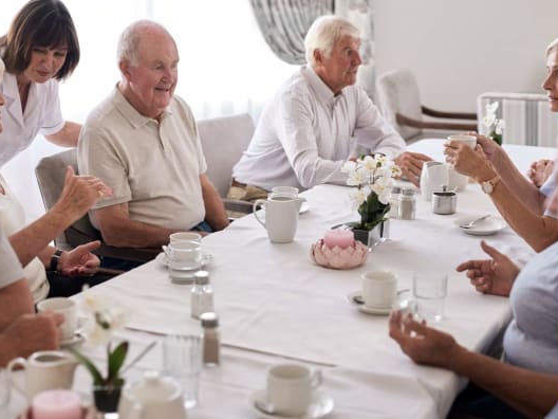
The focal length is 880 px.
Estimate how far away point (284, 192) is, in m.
2.807
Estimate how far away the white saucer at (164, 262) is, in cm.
230.7
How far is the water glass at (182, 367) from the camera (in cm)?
151.2
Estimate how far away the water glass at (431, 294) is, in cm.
190.4
